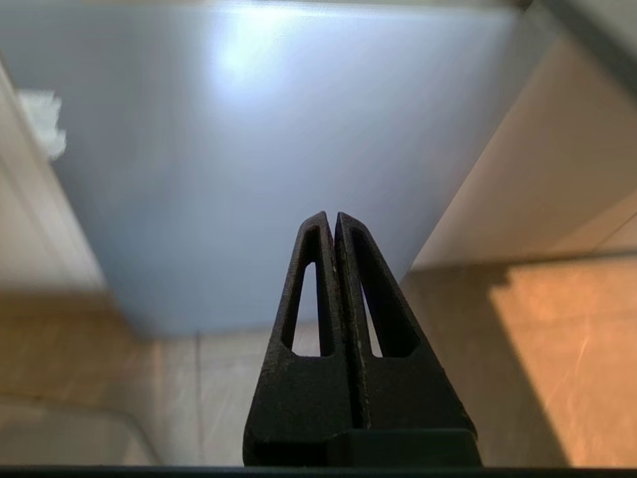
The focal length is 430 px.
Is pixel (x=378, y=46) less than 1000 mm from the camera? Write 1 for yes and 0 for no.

1

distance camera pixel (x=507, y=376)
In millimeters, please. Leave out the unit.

1060

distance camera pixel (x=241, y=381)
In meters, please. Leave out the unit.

0.958

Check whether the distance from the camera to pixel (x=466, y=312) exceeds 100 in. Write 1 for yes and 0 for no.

0

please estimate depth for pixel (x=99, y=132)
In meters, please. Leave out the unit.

0.489

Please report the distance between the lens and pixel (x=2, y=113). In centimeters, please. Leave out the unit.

53.0

